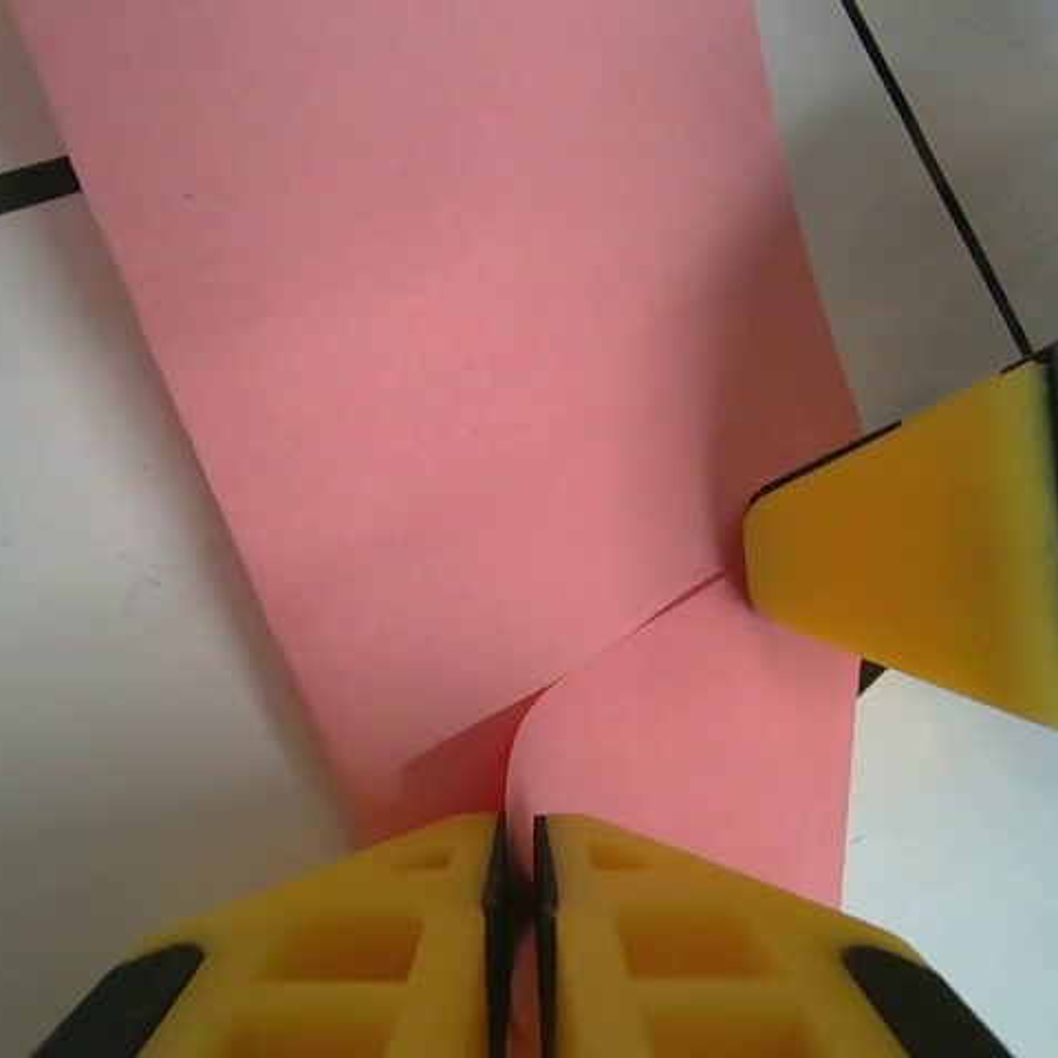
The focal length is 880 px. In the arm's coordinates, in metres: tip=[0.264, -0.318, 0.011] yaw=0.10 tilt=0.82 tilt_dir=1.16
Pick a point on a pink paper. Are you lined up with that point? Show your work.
Pink paper: at (461, 258)
Spot straight below the gripper: (503, 846)
Offset right in the image ≈ -0.008 m
Offset up in the image ≈ 0.069 m
Image right, in the arm's axes = (cos(yaw), sin(yaw)) = (cos(0.10), sin(0.10)) = (0.995, 0.100)
Image up, in the arm's axes = (-sin(yaw), cos(yaw)) = (-0.100, 0.995)
Move = offset right · image right + offset up · image up = -0.008 · (0.995, 0.100) + 0.069 · (-0.100, 0.995) = (-0.015, 0.068) m
Target = tip + move = (0.264, -0.318) + (-0.015, 0.068) = (0.249, -0.250) m
Length of the move = √((-0.015)² + 0.068²) = 0.070 m
Lined up (within 0.02 m)? 0.070 ≥ 0.02, so no
